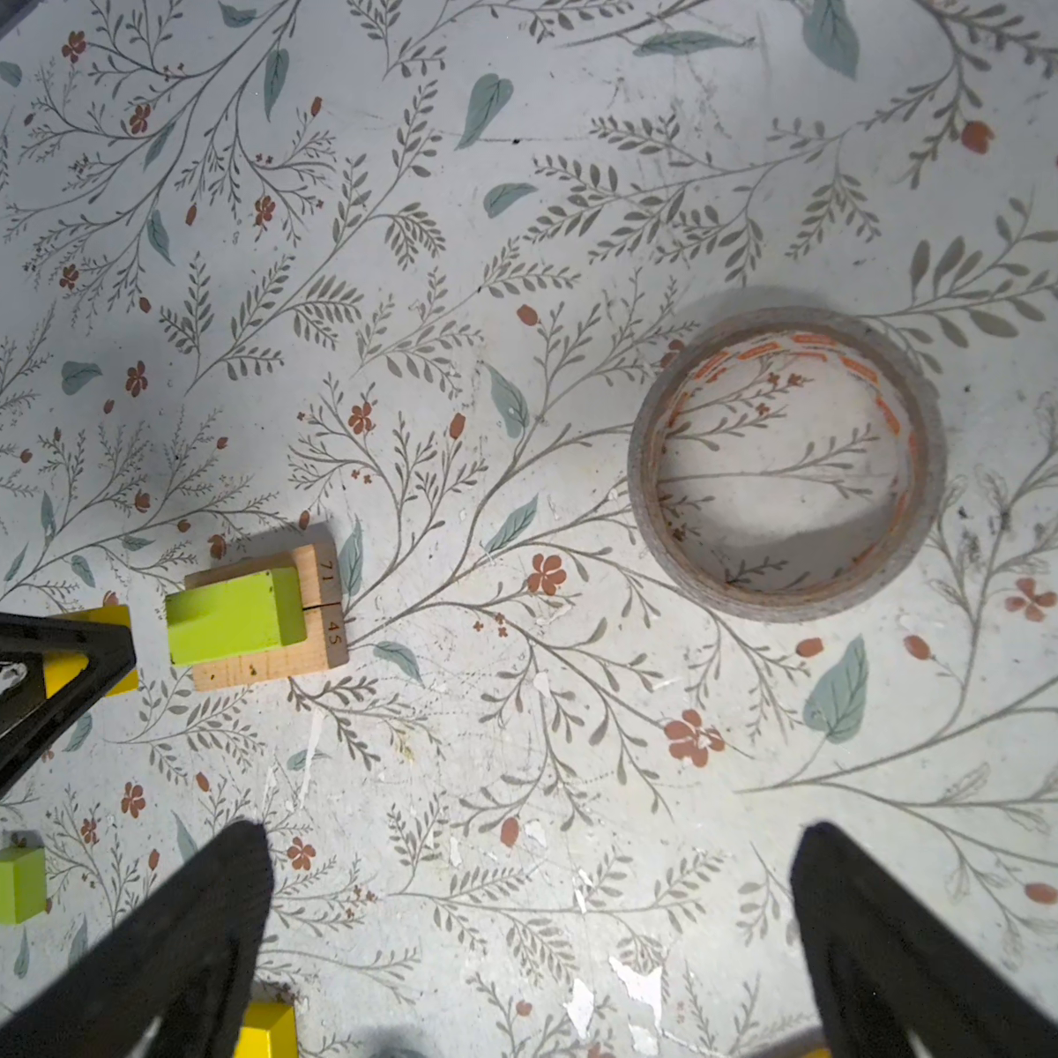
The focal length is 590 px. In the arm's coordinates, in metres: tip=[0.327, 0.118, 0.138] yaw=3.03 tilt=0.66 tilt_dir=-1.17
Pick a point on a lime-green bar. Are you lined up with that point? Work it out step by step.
Lime-green bar: at (242, 614)
Going straight down, the gripper lands at: (653, 700)
Error right in the image ≈ -0.160 m
Error up in the image ≈ 0.027 m
Image right, in the arm's axes = (cos(yaw), sin(yaw)) = (cos(3.03), sin(3.03)) = (-0.994, 0.111)
Image up, in the arm's axes = (-sin(yaw), cos(yaw)) = (-0.111, -0.994)
Move = error right × image right + error up × image up = -0.160 × (-0.994, 0.111) + 0.027 × (-0.111, -0.994) = (0.156, -0.045) m
New position = tip + move = (0.327, 0.118) + (0.156, -0.045) = (0.483, 0.073) m
Distance to move = √(0.156² + (-0.045)²) = 0.162 m
Lined up (within 0.02 m)? 0.162 ≥ 0.02, so no
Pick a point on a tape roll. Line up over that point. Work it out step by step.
Tape roll: at (789, 443)
Going straight down, the gripper lands at: (653, 700)
Error right in the image ≈ 0.049 m
Error up in the image ≈ 0.084 m
Image right, in the arm's axes = (cos(yaw), sin(yaw)) = (cos(3.03), sin(3.03)) = (-0.994, 0.111)
Image up, in the arm's axes = (-sin(yaw), cos(yaw)) = (-0.111, -0.994)
Move = error right × image right + error up × image up = 0.049 × (-0.994, 0.111) + 0.084 × (-0.111, -0.994) = (-0.058, -0.078) m
New position = tip + move = (0.327, 0.118) + (-0.058, -0.078) = (0.269, 0.040) m
Distance to move = √((-0.058)² + (-0.078)²) = 0.097 m
Lined up before the move (within 0.02 m)? 0.097 ≥ 0.02, so no
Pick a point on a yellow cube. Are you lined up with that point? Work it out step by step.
Yellow cube: at (272, 1019)
Going straight down, the gripper lands at: (653, 700)
Error right in the image ≈ -0.163 m
Error up in the image ≈ -0.135 m
Image right, in the arm's axes = (cos(yaw), sin(yaw)) = (cos(3.03), sin(3.03)) = (-0.994, 0.111)
Image up, in the arm's axes = (-sin(yaw), cos(yaw)) = (-0.111, -0.994)
Move = error right × image right + error up × image up = -0.163 × (-0.994, 0.111) + (-0.135) × (-0.111, -0.994) = (0.177, 0.116) m
New position = tip + move = (0.327, 0.118) + (0.177, 0.116) = (0.504, 0.234) m
Distance to move = √(0.177² + 0.116²) = 0.212 m
Lined up (within 0.02 m)? 0.212 ≥ 0.02, so no
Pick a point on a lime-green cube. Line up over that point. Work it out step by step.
Lime-green cube: at (8, 872)
Going straight down, the gripper lands at: (653, 700)
Error right in the image ≈ -0.330 m
Error up in the image ≈ -0.100 m
Image right, in the arm's axes = (cos(yaw), sin(yaw)) = (cos(3.03), sin(3.03)) = (-0.994, 0.111)
Image up, in the arm's axes = (-sin(yaw), cos(yaw)) = (-0.111, -0.994)
Move = error right × image right + error up × image up = -0.330 × (-0.994, 0.111) + (-0.100) × (-0.111, -0.994) = (0.339, 0.063) m
New position = tip + move = (0.327, 0.118) + (0.339, 0.063) = (0.666, 0.181) m
Distance to move = √(0.339² + 0.063²) = 0.345 m
Lined up before the move (within 0.02 m)? 0.345 ≥ 0.02, so no
